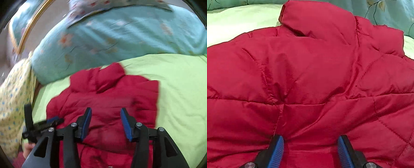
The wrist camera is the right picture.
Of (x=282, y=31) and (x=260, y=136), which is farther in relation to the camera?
(x=282, y=31)

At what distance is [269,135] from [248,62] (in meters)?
0.07

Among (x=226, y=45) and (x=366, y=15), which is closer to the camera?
(x=226, y=45)

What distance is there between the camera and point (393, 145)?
103 mm

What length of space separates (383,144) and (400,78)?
70 mm

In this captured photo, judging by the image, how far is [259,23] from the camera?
0.809 feet

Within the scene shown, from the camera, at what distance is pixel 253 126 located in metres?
0.10

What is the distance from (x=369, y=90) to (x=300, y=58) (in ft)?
0.22

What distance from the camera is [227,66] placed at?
0.360 ft

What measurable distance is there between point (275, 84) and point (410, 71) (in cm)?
14.8

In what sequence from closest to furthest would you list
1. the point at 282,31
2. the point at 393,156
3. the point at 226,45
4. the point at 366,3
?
1. the point at 393,156
2. the point at 226,45
3. the point at 282,31
4. the point at 366,3

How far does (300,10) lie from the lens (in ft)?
0.68

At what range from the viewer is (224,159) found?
0.09 metres

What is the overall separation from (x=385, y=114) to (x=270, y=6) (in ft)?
0.98

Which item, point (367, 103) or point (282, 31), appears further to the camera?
point (282, 31)

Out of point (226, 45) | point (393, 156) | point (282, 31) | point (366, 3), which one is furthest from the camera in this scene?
point (366, 3)

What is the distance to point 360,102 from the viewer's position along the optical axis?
11.6cm

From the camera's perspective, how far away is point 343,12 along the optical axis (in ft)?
0.77

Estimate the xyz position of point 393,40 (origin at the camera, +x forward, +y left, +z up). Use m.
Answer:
(0.248, -0.165, 0.094)

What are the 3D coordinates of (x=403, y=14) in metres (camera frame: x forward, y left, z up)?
(0.325, -0.271, 0.219)

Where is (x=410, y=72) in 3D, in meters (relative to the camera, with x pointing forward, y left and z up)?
(0.138, -0.115, 0.017)

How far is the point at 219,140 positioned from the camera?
9.2 cm

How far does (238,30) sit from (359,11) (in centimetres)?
28.8
